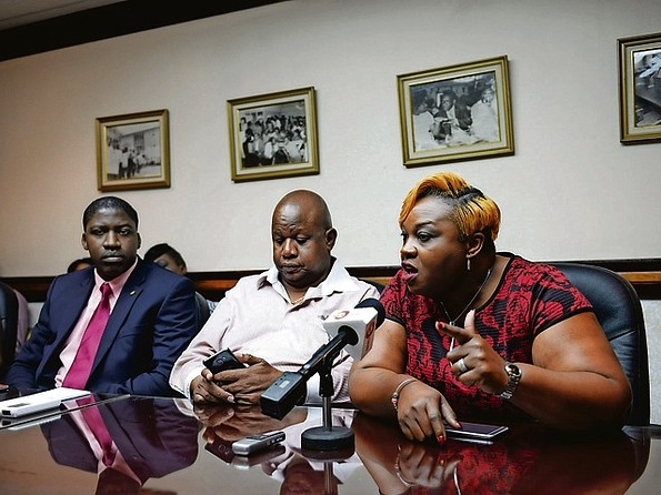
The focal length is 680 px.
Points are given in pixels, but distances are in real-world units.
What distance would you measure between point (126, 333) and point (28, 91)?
2.67 m

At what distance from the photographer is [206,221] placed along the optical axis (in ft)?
13.1

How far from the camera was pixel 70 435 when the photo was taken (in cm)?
158

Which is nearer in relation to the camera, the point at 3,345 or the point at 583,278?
the point at 583,278

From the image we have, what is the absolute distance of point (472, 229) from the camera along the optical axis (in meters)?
1.71

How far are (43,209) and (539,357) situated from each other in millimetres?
3855

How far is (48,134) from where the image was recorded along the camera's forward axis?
454 cm

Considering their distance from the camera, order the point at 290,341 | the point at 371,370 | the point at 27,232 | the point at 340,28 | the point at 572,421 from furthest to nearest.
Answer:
the point at 27,232 > the point at 340,28 > the point at 290,341 > the point at 371,370 > the point at 572,421

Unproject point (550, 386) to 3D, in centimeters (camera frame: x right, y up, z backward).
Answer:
(44, -28, -135)

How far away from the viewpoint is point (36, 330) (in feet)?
9.77

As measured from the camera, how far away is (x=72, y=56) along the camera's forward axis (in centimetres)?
446

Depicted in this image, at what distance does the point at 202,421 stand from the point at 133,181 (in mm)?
2811

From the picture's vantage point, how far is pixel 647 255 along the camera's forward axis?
9.79 feet

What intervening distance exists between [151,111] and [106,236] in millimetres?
1514

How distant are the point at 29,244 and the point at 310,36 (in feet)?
7.80

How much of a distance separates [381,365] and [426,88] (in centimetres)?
202

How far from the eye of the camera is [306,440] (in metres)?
1.36

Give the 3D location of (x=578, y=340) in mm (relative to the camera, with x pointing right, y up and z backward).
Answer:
(544, -204, -1496)

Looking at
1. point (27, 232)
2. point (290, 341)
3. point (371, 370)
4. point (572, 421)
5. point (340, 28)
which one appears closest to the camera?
point (572, 421)

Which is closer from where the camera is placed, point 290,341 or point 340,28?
point 290,341

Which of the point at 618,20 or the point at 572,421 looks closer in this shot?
the point at 572,421

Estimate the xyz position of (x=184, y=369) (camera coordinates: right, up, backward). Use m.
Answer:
(-0.51, -0.43, -2.40)

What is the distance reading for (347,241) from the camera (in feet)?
11.9
